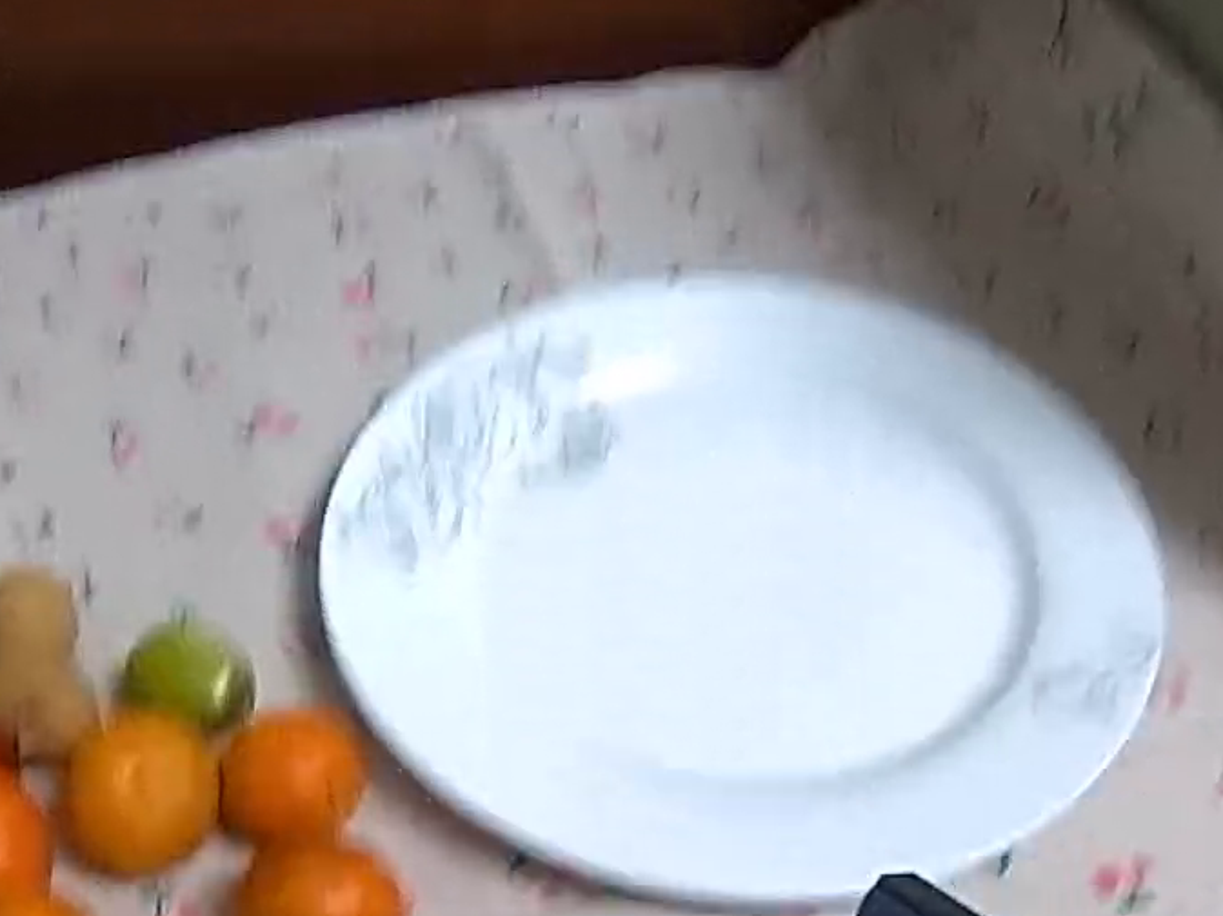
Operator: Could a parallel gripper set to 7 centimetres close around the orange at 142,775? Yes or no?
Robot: yes
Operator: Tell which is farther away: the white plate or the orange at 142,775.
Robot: the white plate
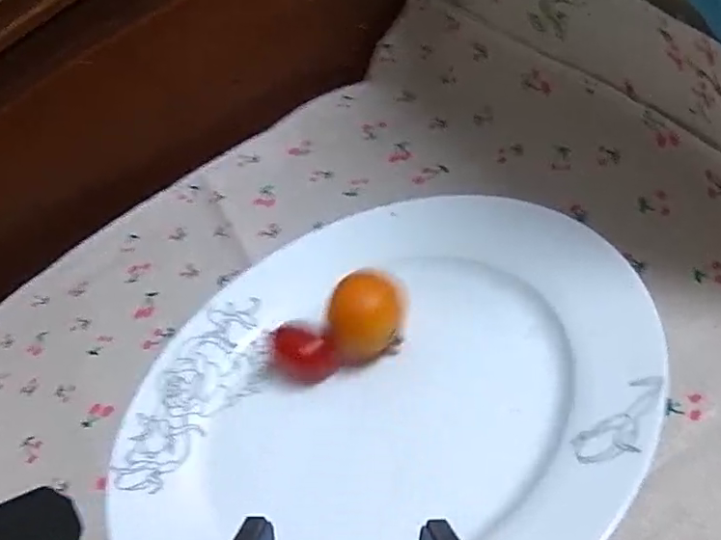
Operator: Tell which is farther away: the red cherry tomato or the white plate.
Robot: the red cherry tomato
